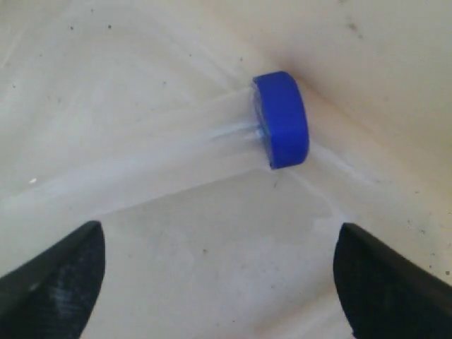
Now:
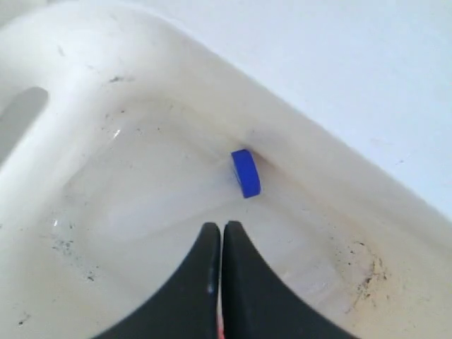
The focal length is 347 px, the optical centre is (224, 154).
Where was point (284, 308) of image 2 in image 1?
on the gripper
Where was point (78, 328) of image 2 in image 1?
out of view
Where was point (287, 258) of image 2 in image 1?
hidden
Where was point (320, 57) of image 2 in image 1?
out of view
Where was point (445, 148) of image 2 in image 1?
out of view
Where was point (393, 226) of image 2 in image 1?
out of view
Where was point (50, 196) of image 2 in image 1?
out of view
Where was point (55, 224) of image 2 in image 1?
out of view
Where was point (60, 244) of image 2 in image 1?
out of view
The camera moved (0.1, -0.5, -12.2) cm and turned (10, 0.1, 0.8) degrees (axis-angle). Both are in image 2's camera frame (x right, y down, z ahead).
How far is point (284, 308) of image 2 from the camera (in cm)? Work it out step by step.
Same point in image 1: it moves with the camera, so can't triangulate
Depth ~ 6.9 cm
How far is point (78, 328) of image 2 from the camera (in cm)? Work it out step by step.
Same point in image 1: out of view, so can't triangulate
Depth ~ 25.2 cm
